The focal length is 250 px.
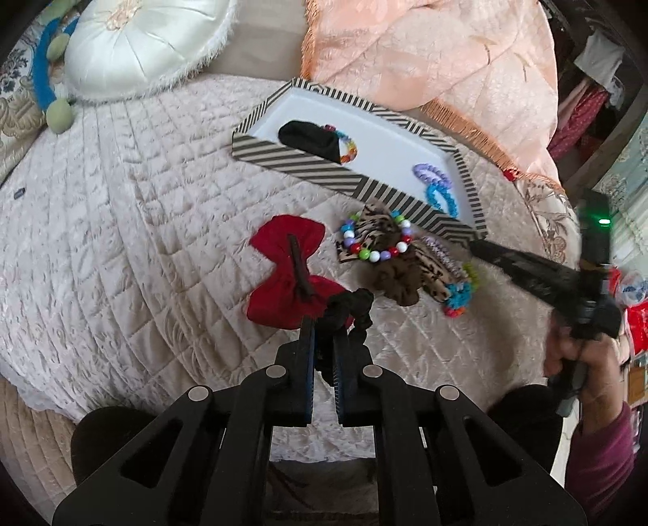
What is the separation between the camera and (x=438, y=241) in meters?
0.284

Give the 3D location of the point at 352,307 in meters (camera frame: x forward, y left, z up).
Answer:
(0.131, -0.017, -0.023)

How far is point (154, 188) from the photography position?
207 mm

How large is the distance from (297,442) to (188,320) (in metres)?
0.136

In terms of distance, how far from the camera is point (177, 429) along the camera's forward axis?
4.9cm

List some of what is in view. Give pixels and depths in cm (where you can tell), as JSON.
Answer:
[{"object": "black scrunchie", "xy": [348, 310]}, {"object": "brown animal-print scrunchie", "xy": [401, 271], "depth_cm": 19.9}, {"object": "striped tray", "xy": [324, 178], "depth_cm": 25.8}, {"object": "red bow", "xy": [290, 271], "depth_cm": 18.9}, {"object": "quilt", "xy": [122, 227], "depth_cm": 17.5}]

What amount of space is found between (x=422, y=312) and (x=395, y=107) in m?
0.465

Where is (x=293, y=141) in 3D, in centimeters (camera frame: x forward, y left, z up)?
(26.6, 3.1, 14.4)

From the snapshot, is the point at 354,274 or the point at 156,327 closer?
the point at 156,327

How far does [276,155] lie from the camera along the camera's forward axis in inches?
9.54

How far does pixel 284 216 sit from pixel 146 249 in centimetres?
12.5

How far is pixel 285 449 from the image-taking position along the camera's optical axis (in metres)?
0.174

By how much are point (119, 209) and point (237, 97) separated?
0.282 meters

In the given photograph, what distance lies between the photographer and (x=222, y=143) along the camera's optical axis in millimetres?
269

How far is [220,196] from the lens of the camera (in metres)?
0.226

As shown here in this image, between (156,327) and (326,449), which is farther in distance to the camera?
(326,449)

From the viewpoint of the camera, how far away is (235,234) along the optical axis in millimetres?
207

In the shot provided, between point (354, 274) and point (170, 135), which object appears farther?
point (170, 135)
